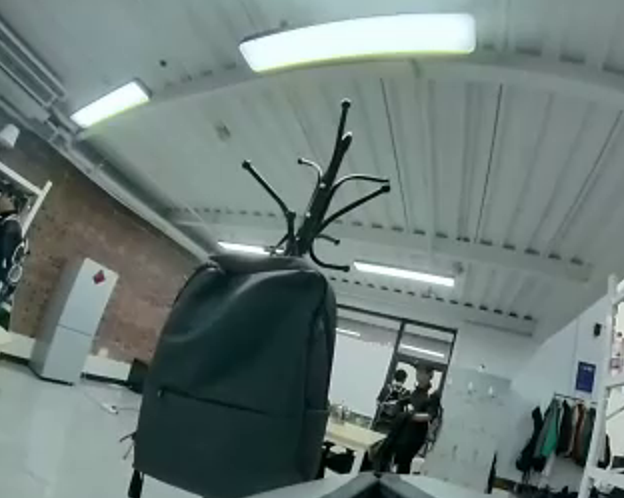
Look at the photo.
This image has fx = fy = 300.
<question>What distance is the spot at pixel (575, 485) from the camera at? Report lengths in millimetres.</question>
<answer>Its depth is about 2178 millimetres.</answer>
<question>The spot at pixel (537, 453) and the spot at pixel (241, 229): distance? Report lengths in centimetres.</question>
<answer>Around 493.6 centimetres, point to point.</answer>
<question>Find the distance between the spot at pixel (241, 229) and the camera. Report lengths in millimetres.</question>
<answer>That's 4123 millimetres.</answer>
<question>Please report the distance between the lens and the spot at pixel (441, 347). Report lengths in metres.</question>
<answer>It's roughly 3.941 metres from the lens.</answer>
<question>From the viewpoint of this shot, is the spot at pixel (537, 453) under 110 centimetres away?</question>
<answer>no</answer>
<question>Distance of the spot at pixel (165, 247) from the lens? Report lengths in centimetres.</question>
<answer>Approximately 463.5 centimetres.</answer>
